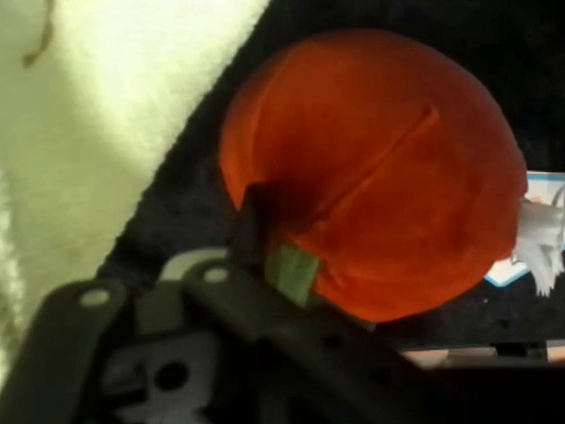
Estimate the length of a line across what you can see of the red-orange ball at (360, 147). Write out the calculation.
Real size ~ 7.4 cm
Endpoints: (301, 42), (446, 301)
Apparent size = sqrt((446 - 301)**2 + (301 - 42)**2) = 297 px
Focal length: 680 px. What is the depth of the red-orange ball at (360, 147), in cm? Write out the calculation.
Distance = focal length * real size / apparent size = 680 * 7.4 / 297 = 16.9 cm
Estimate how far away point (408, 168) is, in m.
0.156
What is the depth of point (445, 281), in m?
0.163
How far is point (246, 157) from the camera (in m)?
0.166
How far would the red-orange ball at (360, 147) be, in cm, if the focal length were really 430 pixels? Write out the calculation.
Distance = focal length * real size / apparent size = 430 * 7.4 / 297 = 10.7 cm
